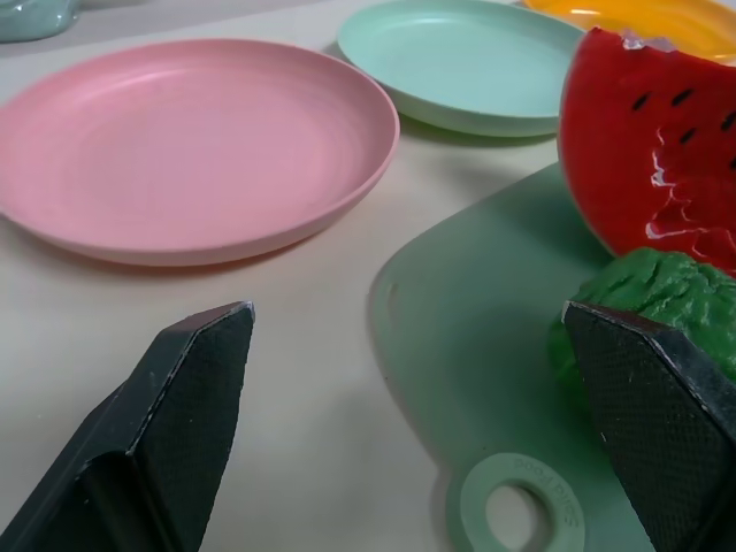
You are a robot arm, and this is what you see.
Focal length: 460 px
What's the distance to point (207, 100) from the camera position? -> ~277 mm
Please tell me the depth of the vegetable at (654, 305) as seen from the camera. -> ~118 mm
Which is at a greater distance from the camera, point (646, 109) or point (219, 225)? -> point (219, 225)
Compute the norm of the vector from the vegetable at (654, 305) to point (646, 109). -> ~95 mm
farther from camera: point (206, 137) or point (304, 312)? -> point (206, 137)
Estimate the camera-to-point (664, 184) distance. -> ~174 mm
